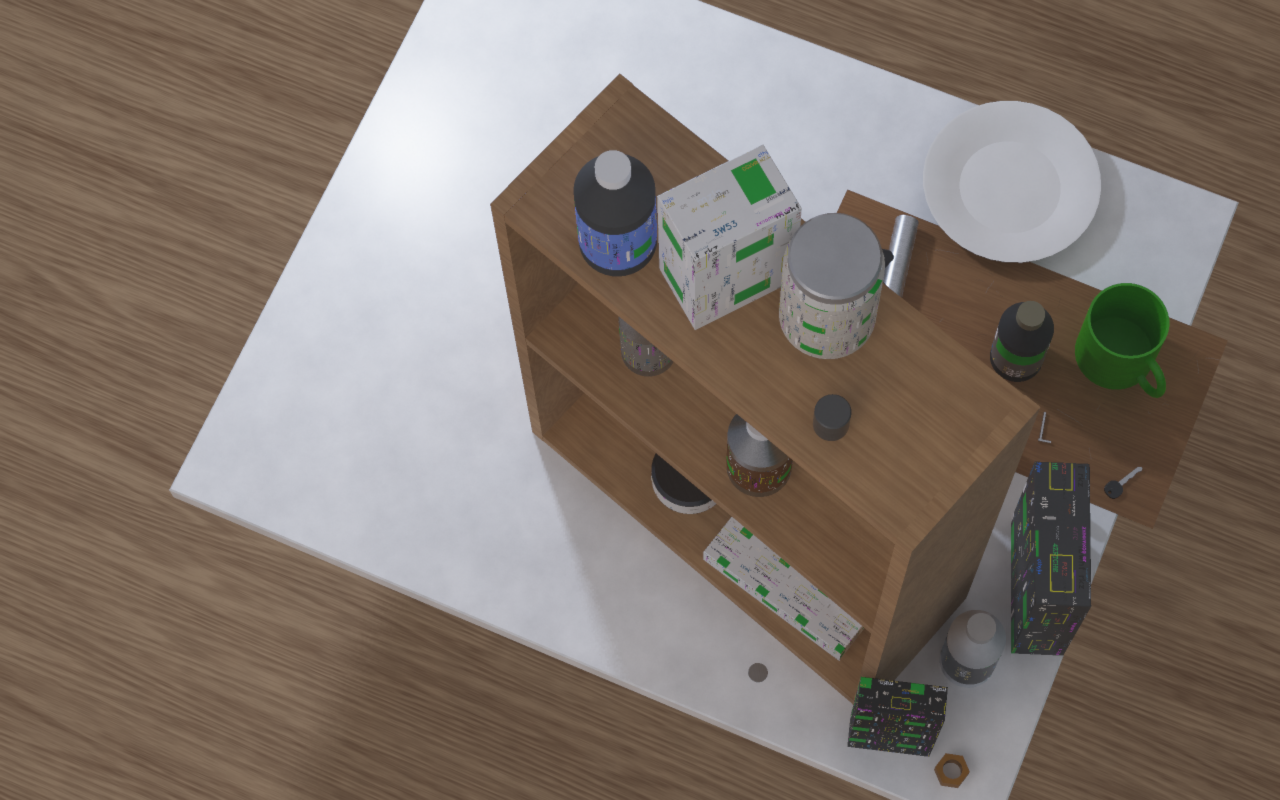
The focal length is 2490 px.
### Order the key @ (x=1117, y=485) and the jar @ (x=831, y=285) by distance to the camera: which is closest? Answer in a sentence.
Of the two, the key @ (x=1117, y=485) and the jar @ (x=831, y=285), the one nearest the camera is the jar.

### Tell me the depth offset from the bottle @ (x=616, y=213) to the spot at pixel (x=279, y=789). In meters, please. Use a full sentence.
The depth of the spot at pixel (x=279, y=789) minus the depth of the bottle @ (x=616, y=213) comes out to 1.28 metres.

### Depth to the spot at pixel (x=997, y=471), please. In meters, please. Answer in a sentence.
The distance from the camera to the spot at pixel (x=997, y=471) is 2.21 metres.

### For this image, determine the depth of the spot at pixel (x=39, y=211). In meters, please. Answer in a sentence.
The spot at pixel (x=39, y=211) is at a depth of 3.68 metres.

### From where the camera stands, is the spot at pixel (x=1160, y=322) or the spot at pixel (x=1072, y=663) closer? Answer in a sentence.
Depth-wise, of the spot at pixel (x=1160, y=322) and the spot at pixel (x=1072, y=663), the nearer is the spot at pixel (x=1160, y=322).

